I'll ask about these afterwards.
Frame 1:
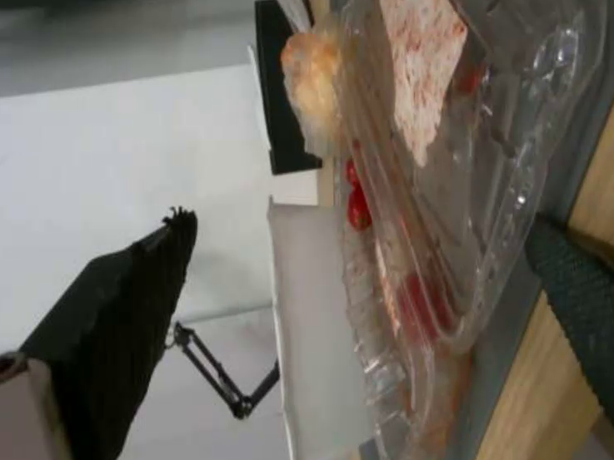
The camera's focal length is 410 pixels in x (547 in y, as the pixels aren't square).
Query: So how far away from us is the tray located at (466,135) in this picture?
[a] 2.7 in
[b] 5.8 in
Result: [b] 5.8 in
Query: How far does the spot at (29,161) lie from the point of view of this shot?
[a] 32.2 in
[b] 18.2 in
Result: [a] 32.2 in
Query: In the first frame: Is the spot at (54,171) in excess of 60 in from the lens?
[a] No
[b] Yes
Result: [a] No
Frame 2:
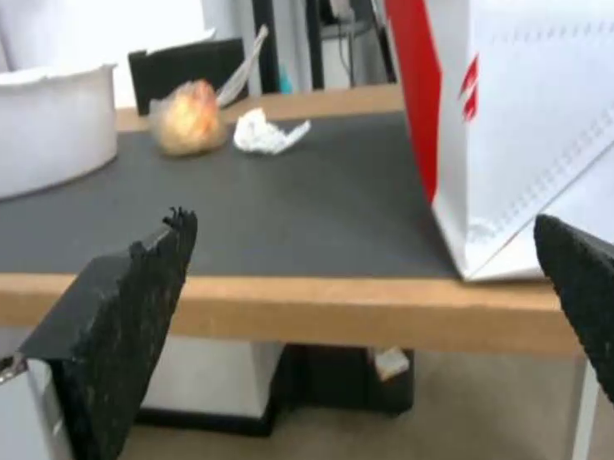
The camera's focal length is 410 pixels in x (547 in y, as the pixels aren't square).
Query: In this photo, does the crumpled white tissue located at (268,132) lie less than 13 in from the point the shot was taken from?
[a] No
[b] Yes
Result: [a] No
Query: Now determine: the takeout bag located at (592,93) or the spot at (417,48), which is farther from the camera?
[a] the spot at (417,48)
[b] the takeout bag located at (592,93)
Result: [a] the spot at (417,48)
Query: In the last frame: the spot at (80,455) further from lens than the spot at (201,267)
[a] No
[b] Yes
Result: [a] No
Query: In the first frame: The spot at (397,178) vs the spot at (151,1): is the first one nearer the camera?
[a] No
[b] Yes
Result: [b] Yes
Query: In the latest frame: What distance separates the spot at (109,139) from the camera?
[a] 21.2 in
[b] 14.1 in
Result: [a] 21.2 in
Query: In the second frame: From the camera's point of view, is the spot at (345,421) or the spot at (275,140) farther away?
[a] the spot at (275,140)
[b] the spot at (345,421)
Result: [b] the spot at (345,421)
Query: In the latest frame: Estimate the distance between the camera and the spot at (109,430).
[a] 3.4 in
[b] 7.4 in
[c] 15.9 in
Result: [a] 3.4 in
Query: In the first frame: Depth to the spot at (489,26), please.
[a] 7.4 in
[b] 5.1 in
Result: [b] 5.1 in
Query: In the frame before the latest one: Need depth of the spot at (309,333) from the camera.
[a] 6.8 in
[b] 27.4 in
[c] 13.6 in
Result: [c] 13.6 in
